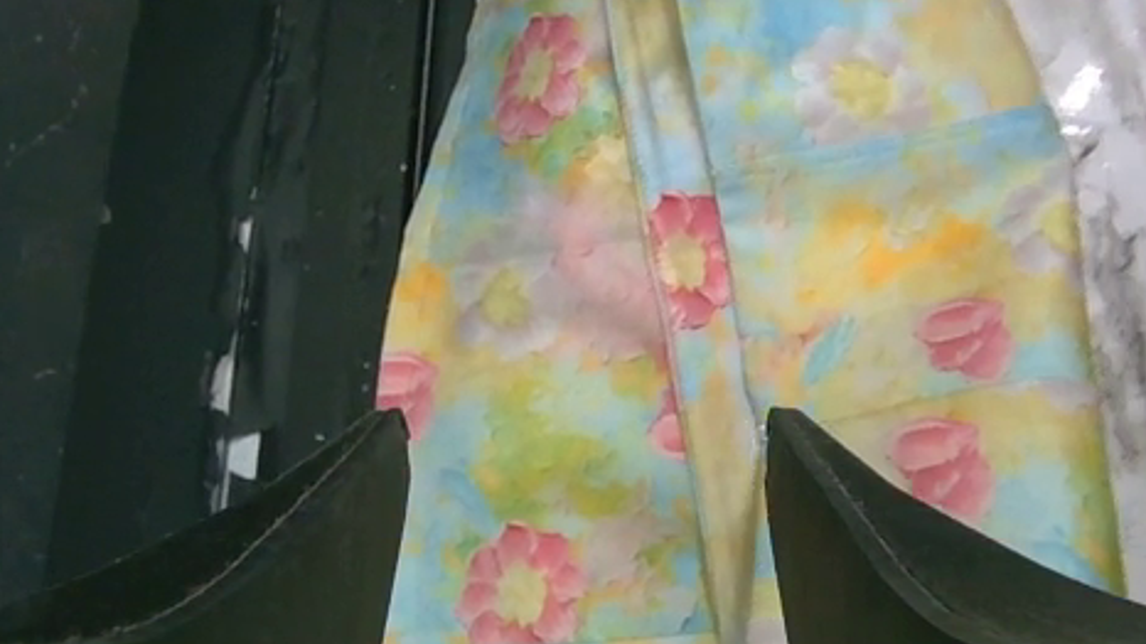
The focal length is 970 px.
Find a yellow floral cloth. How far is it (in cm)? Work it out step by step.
Location: (751, 173)
Edges: (385, 348), (1088, 368)
Size in pixels = sqrt((1088 - 385)^2 + (368 - 348)^2) = 703 px
Physical size: about 24.3 cm
Distance = focal length * physical size / size in pixels = 970 * 24.3 / 703 = 33.5 cm
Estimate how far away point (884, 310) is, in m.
0.332
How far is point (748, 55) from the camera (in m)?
0.322
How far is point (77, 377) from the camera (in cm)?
36.9
